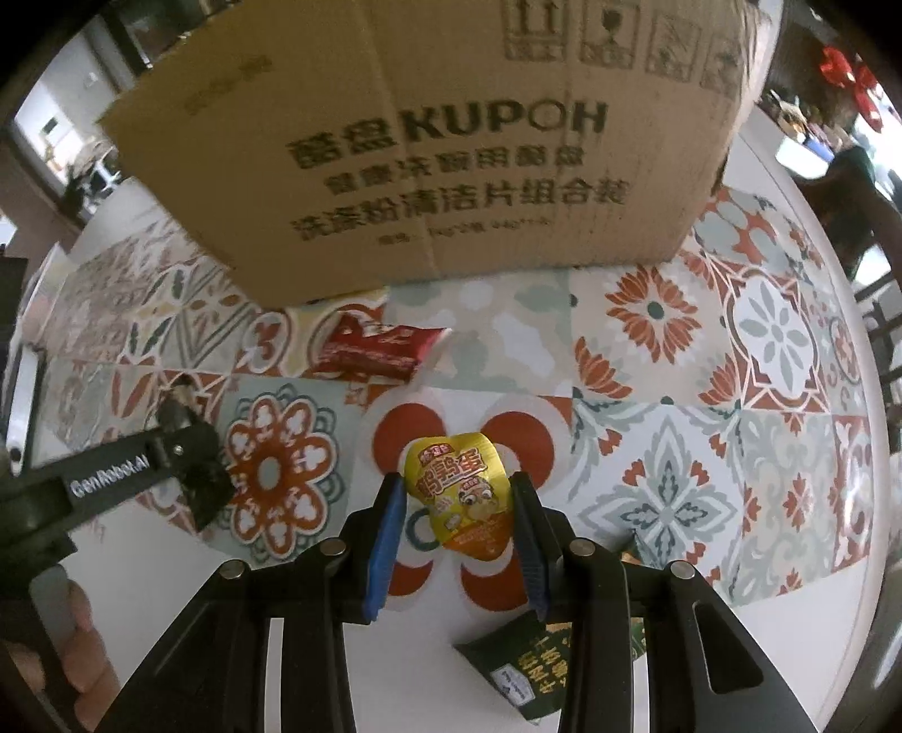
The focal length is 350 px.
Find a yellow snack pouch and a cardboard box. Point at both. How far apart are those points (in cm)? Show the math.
Yellow snack pouch: at (455, 474), depth ≈ 10.8 cm
Cardboard box: at (333, 146), depth ≈ 8.6 cm
Difference across the image ≈ 11.2 cm
Depth difference = 10.8 - 8.6 = 2.2 cm
Distance = sqrt(difference across the image^2 + depth difference^2) = sqrt(11.2^2 + 2.2^2) = 11.4 cm
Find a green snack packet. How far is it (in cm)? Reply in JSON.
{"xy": [524, 657], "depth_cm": 9.9}
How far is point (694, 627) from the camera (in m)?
0.044
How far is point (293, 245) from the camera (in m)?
0.128
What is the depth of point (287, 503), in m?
0.142
